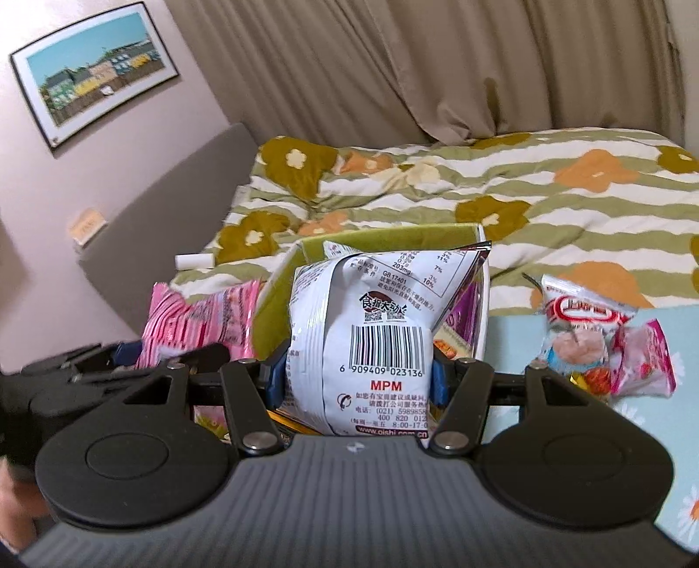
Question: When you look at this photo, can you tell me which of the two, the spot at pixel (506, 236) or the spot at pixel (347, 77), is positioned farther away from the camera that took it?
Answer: The spot at pixel (347, 77).

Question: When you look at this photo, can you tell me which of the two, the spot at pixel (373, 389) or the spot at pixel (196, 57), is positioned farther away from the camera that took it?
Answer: The spot at pixel (196, 57).

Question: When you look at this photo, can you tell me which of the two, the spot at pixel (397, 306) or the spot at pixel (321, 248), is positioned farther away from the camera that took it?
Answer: The spot at pixel (321, 248).

